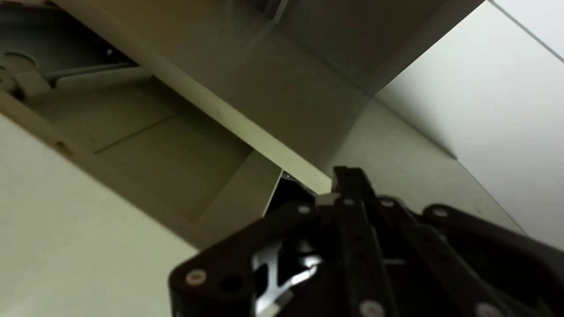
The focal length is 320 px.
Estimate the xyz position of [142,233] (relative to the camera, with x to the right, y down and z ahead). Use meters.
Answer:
(-0.055, 0.029, 0.126)

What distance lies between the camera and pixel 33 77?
145mm

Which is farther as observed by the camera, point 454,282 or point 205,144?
point 205,144

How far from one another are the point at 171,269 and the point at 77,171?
51 mm

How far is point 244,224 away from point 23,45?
0.15 m

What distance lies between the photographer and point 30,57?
17.1 centimetres

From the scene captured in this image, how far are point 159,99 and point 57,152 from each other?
0.337ft

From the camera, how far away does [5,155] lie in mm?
121

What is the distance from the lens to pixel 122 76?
19.5cm

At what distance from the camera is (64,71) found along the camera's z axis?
0.521 ft

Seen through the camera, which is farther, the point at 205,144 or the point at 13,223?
the point at 205,144

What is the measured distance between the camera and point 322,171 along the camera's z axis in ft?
0.72

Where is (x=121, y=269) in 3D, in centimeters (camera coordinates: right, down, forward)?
(-6.8, 4.6, 13.4)

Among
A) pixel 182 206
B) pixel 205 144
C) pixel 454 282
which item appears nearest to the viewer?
pixel 454 282

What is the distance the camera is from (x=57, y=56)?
18.5 cm

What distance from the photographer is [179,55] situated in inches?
8.82

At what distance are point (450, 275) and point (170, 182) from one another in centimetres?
12.5

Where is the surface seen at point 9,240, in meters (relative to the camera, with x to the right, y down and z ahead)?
(-0.117, 0.035, 0.137)

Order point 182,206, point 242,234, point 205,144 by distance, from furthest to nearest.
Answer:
1. point 205,144
2. point 182,206
3. point 242,234

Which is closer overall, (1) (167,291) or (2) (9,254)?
(1) (167,291)

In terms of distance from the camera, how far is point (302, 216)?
4.71 inches

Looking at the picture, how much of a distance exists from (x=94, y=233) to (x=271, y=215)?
0.237 feet

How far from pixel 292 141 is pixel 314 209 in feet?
0.36
